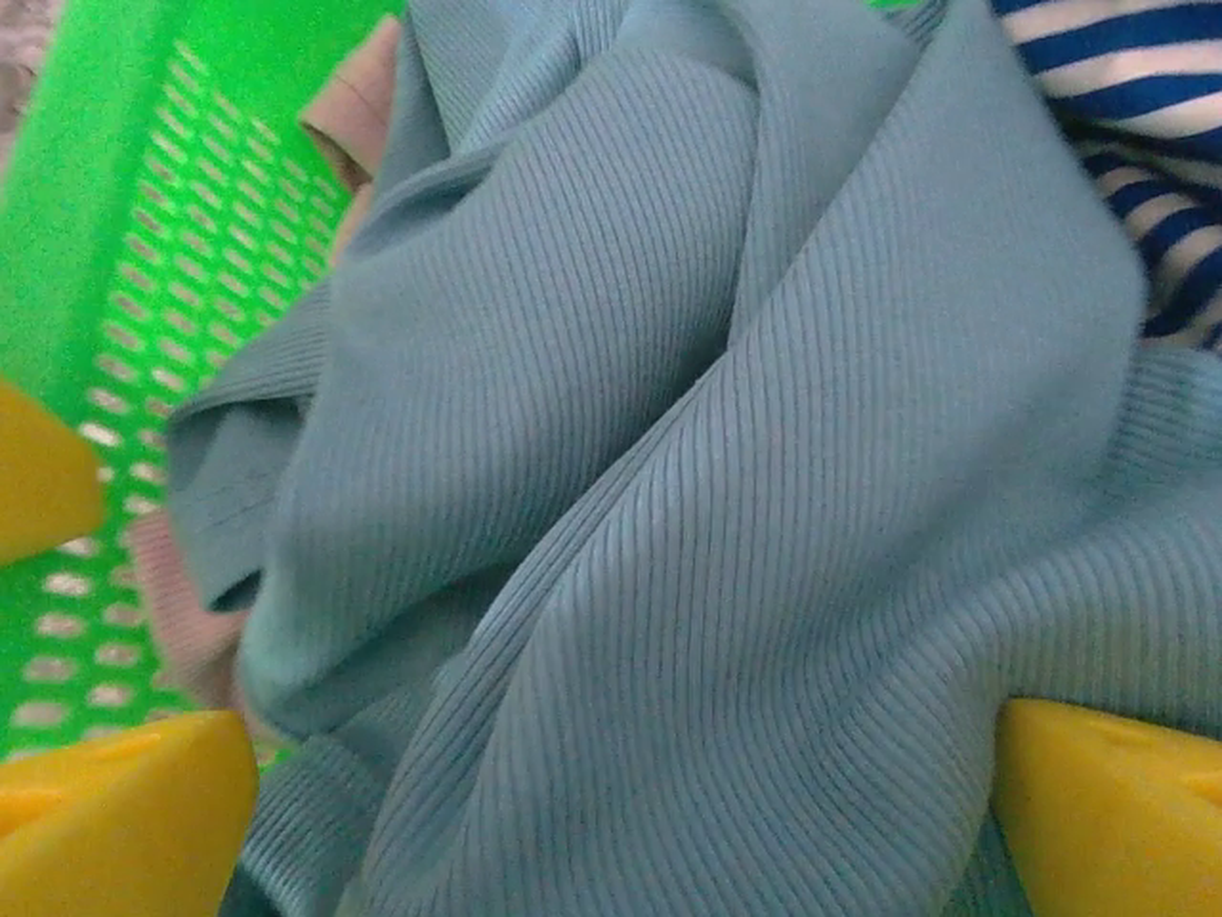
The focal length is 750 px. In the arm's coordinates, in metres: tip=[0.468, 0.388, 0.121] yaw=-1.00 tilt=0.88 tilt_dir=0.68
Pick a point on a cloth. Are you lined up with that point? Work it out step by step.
Cloth: pixel (718, 438)
Where the gripper would land, going straight down: (622, 741)
Error right in the image ≈ 0.015 m
Error up in the image ≈ 0.029 m
Image right, in the arm's axes = (cos(yaw), sin(yaw)) = (cos(-1.00), sin(-1.00)) = (0.540, -0.841)
Image up, in the arm's axes = (-sin(yaw), cos(yaw)) = (0.841, 0.540)
Move = error right * image right + error up * image up = 0.015 * (0.540, -0.841) + 0.029 * (0.841, 0.540) = (0.032, 0.003) m
Target = tip + move = (0.468, 0.388) + (0.032, 0.003) = (0.500, 0.391) m
Distance to move = sqrt(0.032^2 + 0.003^2) = 0.032 m
Lined up (within 0.02 m)? 0.032 >= 0.02, so no
